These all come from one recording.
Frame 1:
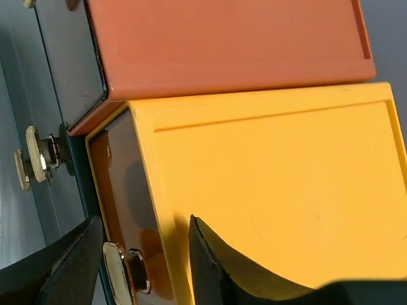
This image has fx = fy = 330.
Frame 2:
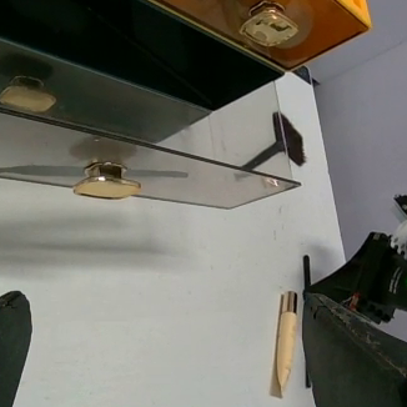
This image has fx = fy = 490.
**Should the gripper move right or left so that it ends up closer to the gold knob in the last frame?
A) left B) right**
A

